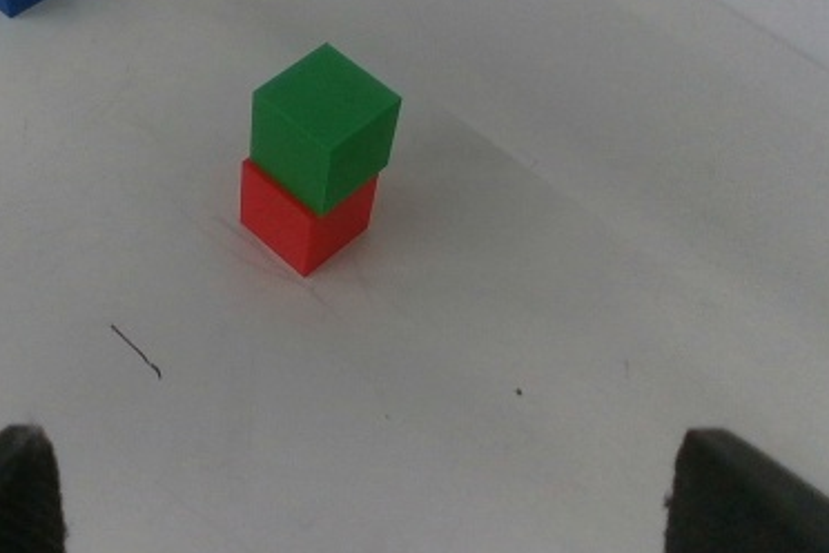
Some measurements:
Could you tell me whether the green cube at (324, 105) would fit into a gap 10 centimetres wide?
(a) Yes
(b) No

(a) Yes

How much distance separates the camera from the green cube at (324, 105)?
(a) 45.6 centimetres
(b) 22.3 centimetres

(a) 45.6 centimetres

